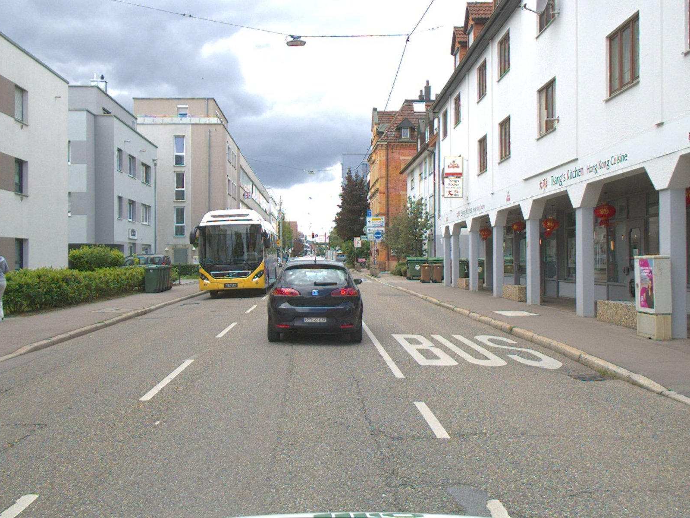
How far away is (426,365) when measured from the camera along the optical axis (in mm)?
10157

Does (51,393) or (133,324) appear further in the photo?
(133,324)

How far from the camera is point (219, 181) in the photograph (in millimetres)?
56783

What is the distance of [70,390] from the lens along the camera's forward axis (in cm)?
848

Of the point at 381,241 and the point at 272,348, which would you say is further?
the point at 381,241

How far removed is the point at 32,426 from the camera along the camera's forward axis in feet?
21.7

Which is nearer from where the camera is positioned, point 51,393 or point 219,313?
point 51,393

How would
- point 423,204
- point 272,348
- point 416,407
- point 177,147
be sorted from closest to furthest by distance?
point 416,407, point 272,348, point 423,204, point 177,147

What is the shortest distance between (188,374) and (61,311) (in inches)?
443

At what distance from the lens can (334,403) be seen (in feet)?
24.1

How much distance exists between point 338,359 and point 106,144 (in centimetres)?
3430

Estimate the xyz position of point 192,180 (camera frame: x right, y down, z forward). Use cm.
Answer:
(-1244, -609, 5665)

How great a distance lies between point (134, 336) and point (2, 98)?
16454mm

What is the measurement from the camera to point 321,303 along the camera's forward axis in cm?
1182

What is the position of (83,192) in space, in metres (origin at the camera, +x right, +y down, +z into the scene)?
(-14.85, -3.58, 39.29)

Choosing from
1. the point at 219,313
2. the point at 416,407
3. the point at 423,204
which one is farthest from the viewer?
the point at 423,204

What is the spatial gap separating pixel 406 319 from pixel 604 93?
22.2 feet

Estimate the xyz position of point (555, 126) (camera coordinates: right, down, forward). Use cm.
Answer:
(562, -337, 1866)

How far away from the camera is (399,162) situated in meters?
65.7

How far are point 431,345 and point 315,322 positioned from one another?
7.08 feet

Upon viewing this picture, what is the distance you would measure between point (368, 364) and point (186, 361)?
9.06 ft

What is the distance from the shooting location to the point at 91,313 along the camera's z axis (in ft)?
60.7

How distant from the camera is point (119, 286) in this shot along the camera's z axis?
25400 millimetres
